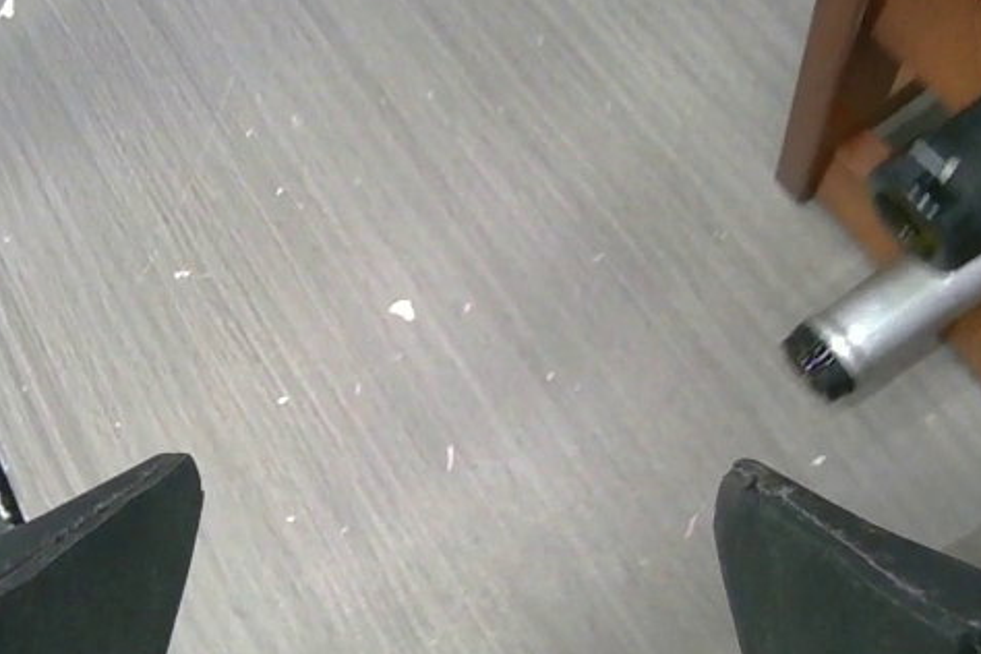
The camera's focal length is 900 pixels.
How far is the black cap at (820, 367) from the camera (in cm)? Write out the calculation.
Real size ≈ 2.7 cm
Opposite edges: (788, 335), (848, 395)
Apparent size = √((848 - 788)² + (395 - 335)²) = 85 px
Depth = focal length × real size / apparent size = 900 × 2.7 / 85 = 28.6 cm
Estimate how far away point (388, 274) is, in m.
0.378
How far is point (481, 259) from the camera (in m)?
0.370
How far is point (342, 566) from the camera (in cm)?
35.5
